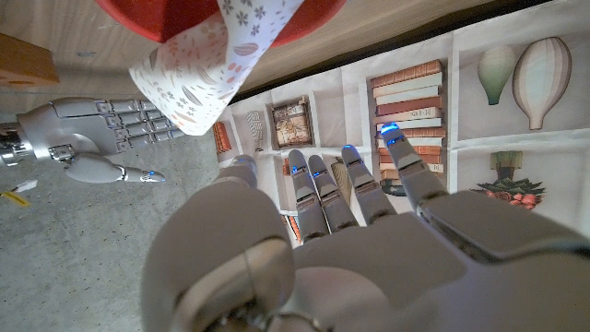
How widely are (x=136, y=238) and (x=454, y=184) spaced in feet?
3.211

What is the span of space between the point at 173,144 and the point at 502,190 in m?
1.001

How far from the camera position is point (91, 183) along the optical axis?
0.659 metres

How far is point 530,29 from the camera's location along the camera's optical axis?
0.309 meters

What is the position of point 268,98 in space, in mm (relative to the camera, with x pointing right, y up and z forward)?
(-85, 225, 642)

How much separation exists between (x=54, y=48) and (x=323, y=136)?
0.497 metres

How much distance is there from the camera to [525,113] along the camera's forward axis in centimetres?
33.8

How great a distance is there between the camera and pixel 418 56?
387 mm

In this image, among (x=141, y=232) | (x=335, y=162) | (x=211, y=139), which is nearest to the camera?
(x=335, y=162)

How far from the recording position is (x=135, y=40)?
27.4 centimetres

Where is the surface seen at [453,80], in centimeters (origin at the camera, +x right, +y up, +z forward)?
(28.0, 15.6, 36.4)

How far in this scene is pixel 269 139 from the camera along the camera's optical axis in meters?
0.691

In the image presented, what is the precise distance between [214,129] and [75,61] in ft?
1.575

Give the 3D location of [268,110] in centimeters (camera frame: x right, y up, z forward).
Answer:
(-8.8, 19.5, 65.7)

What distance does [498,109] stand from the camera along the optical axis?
1.157ft

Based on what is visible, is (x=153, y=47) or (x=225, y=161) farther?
(x=225, y=161)

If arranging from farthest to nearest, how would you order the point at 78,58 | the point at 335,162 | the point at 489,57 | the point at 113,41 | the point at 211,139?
1. the point at 211,139
2. the point at 335,162
3. the point at 489,57
4. the point at 78,58
5. the point at 113,41

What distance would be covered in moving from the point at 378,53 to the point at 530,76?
245mm

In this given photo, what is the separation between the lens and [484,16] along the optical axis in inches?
13.17

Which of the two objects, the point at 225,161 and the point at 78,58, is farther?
the point at 225,161

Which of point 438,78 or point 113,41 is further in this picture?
point 438,78

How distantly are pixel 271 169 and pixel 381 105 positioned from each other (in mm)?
399

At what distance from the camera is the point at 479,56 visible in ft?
1.123
